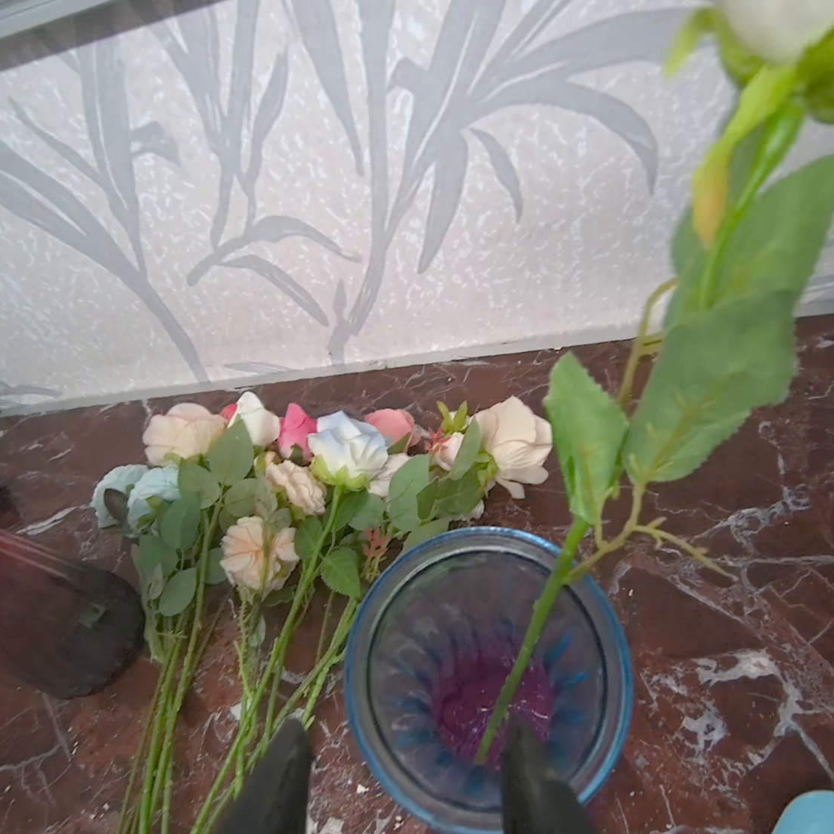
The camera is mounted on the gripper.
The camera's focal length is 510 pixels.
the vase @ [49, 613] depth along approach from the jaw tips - 0.24 meters
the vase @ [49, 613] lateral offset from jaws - 0.27 meters left
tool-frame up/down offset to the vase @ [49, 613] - 0.20 meters down
